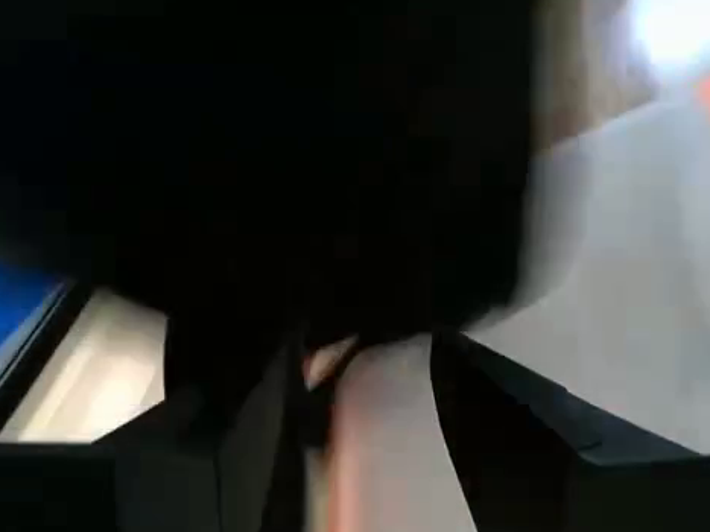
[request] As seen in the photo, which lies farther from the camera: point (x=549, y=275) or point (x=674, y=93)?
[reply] point (x=674, y=93)
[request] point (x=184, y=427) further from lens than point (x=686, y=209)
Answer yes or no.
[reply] no
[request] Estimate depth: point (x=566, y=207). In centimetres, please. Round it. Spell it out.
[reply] twenty-eight centimetres
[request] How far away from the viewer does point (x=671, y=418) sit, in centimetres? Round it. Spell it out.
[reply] nineteen centimetres
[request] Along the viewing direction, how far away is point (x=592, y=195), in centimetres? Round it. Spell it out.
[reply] twenty-seven centimetres
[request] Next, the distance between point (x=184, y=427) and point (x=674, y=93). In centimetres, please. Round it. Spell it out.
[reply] thirty-three centimetres
